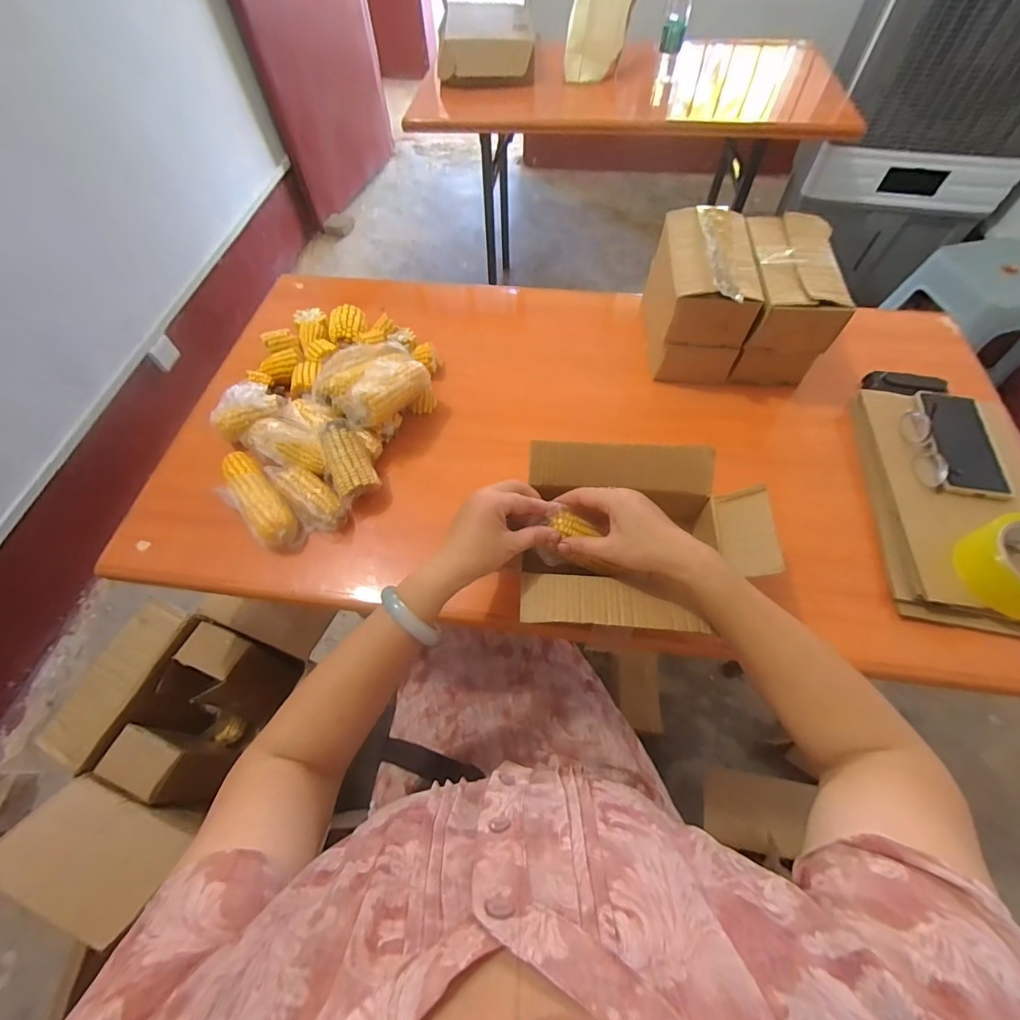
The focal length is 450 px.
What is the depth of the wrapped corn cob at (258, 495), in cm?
58.7
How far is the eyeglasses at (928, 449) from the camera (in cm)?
58.7
